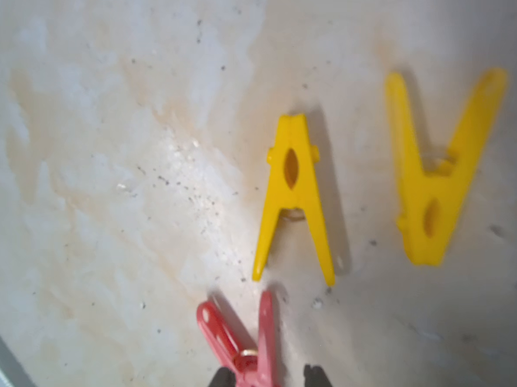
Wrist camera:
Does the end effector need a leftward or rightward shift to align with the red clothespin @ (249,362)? Left.
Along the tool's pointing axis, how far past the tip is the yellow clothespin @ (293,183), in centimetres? Approximately 3 cm.
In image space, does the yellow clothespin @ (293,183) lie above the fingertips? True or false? True.
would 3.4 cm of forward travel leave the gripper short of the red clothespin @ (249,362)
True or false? False.
